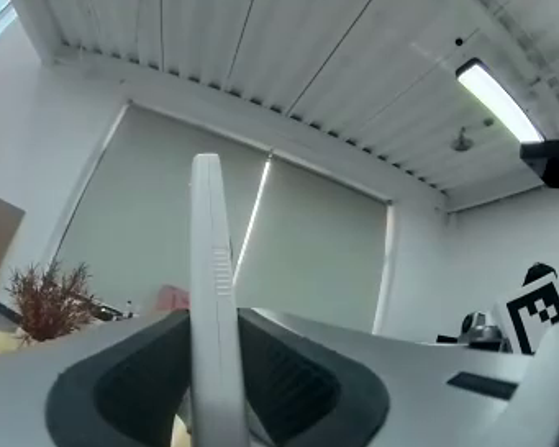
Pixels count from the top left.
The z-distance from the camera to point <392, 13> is 1.3 m.
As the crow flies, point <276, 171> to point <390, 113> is 1.3 m.
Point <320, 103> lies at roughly 2.3 m from the camera.
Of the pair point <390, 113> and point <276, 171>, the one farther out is point <276, 171>.
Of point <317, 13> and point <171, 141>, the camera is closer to point <317, 13>.
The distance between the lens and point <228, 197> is 2.5 m.
